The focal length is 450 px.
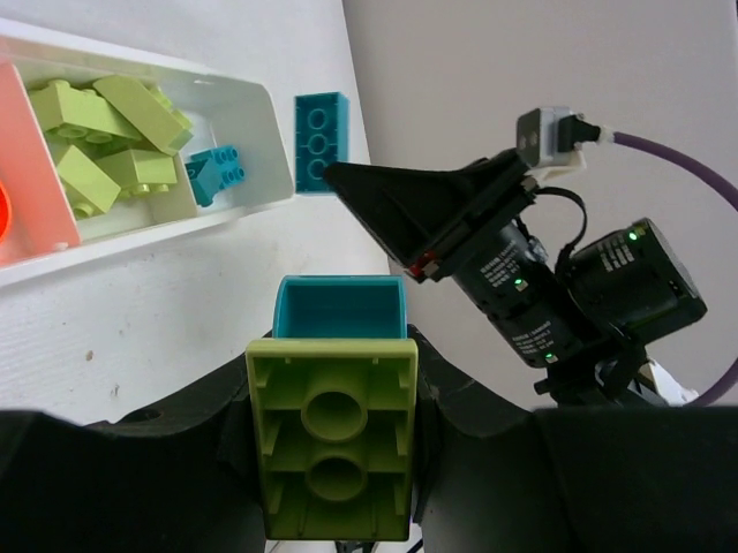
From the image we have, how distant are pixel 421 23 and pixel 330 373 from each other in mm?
808

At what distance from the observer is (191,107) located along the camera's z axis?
0.35 m

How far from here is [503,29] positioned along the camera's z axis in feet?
2.33

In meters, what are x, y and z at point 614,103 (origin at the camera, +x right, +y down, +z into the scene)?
(0.365, -0.271, 0.672)

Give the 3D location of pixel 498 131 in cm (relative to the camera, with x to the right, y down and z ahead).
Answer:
(20.8, -24.7, 73.4)

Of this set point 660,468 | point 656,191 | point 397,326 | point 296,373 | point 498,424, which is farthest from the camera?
point 656,191

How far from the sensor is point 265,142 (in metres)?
0.37

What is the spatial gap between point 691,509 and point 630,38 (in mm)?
809

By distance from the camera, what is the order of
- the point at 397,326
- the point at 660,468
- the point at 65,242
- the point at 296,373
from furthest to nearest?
the point at 65,242 > the point at 397,326 > the point at 296,373 > the point at 660,468

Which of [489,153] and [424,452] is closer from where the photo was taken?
[424,452]

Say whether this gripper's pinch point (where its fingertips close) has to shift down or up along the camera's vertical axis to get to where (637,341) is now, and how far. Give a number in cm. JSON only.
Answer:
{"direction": "down", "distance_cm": 2.2}

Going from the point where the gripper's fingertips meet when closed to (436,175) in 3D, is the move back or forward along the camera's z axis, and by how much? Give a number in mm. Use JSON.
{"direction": "forward", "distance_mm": 134}

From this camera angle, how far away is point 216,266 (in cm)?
36.4

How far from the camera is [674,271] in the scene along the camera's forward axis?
26.0cm

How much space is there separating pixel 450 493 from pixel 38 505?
47 millimetres

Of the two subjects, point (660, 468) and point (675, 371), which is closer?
point (660, 468)

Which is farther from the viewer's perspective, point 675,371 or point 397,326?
point 675,371

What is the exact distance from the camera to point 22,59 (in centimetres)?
19.6

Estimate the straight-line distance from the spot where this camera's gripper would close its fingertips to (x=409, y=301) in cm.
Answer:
68.0

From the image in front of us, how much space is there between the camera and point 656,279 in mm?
262

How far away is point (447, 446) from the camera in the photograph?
0.219 feet

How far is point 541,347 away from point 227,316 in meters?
0.24

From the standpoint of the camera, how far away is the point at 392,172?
28.4cm

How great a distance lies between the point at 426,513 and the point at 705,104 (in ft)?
2.54

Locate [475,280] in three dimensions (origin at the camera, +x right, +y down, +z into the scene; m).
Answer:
(0.070, -0.002, 0.302)

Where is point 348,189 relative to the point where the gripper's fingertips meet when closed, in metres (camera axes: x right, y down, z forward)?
(-0.008, -0.075, 0.132)

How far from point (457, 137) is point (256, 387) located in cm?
74.0
